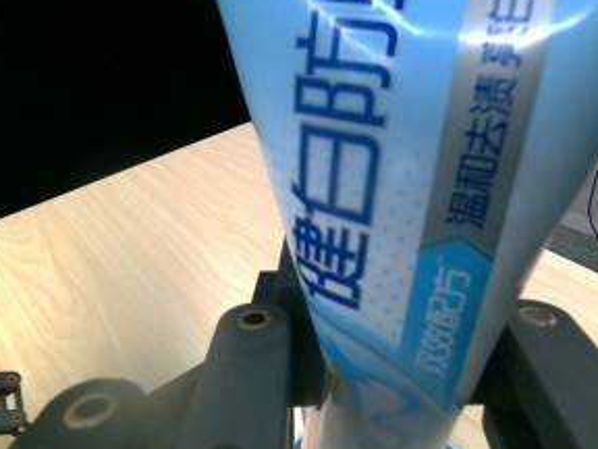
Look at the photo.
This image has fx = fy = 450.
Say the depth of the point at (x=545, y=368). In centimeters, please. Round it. About 6 centimeters.
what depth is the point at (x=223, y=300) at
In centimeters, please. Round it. About 40 centimeters.
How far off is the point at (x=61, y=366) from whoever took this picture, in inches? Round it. About 14 inches.
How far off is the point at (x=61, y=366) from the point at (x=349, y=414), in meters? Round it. About 0.35 meters.
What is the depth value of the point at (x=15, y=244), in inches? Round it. About 19 inches.
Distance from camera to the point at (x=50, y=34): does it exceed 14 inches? Yep.
